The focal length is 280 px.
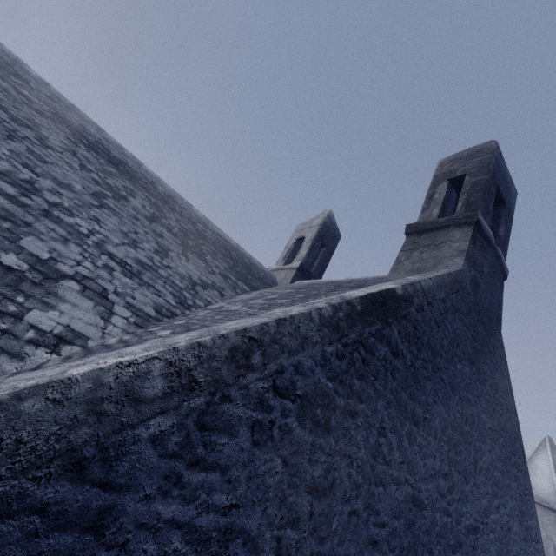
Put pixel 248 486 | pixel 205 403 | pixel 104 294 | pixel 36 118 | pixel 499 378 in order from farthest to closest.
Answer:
pixel 36 118 > pixel 499 378 > pixel 104 294 > pixel 248 486 > pixel 205 403

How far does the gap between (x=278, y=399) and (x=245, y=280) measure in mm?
5962

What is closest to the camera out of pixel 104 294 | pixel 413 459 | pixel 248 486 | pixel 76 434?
pixel 76 434

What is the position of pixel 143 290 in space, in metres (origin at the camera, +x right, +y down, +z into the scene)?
(-2.13, 0.20, 4.42)

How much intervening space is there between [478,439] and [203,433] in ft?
15.8

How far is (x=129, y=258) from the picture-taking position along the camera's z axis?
4656 mm

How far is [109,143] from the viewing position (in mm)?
7191

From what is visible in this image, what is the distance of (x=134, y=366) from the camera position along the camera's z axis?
148 centimetres

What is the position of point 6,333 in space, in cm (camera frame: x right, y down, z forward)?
(-257, 52, 263)

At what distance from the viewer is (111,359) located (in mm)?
1494

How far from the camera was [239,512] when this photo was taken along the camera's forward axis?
1.76 m

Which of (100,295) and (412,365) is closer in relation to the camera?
(412,365)

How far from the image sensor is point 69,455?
1231 millimetres

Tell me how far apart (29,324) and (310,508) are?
3152mm

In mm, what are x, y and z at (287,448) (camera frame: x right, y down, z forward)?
(66, 1239, 2018)

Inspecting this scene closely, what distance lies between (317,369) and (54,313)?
2964 mm

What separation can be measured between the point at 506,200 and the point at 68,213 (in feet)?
28.2

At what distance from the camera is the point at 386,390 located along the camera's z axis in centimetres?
287

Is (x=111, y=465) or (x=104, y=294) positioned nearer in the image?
(x=111, y=465)

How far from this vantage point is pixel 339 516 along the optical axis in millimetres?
2363

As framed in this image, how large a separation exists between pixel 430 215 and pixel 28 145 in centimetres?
760

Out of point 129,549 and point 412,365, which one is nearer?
point 129,549

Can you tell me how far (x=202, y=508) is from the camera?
161 centimetres
